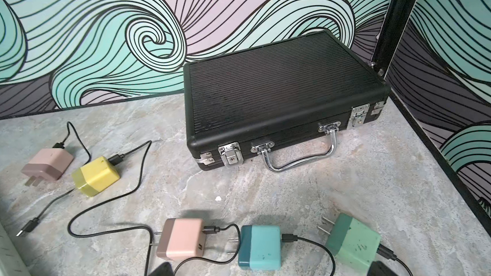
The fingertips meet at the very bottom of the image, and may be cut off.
Does the black case located at [281, 102] lie closer than 40 centimeters to the tips of the claw? Answer yes or no.
=> Yes.
